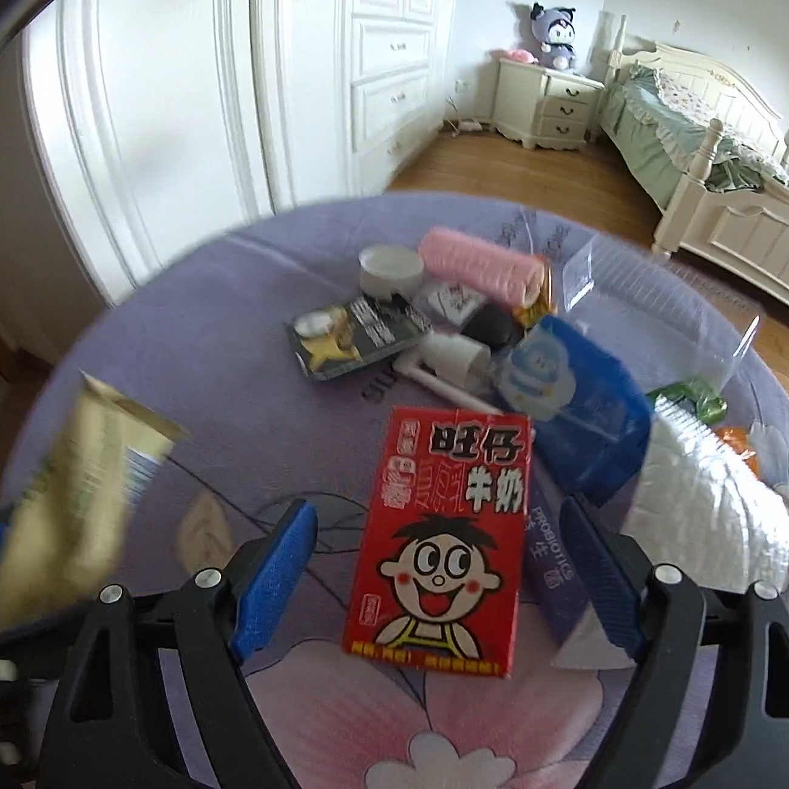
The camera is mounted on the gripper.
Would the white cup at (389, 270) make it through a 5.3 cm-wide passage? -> yep
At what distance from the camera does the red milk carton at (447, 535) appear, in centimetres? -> about 10 cm
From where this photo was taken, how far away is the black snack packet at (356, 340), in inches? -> about 7 in
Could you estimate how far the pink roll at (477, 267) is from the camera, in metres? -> about 0.19 m
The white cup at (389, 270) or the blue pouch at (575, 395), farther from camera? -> the white cup
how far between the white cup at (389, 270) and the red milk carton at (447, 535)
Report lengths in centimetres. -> about 14 cm
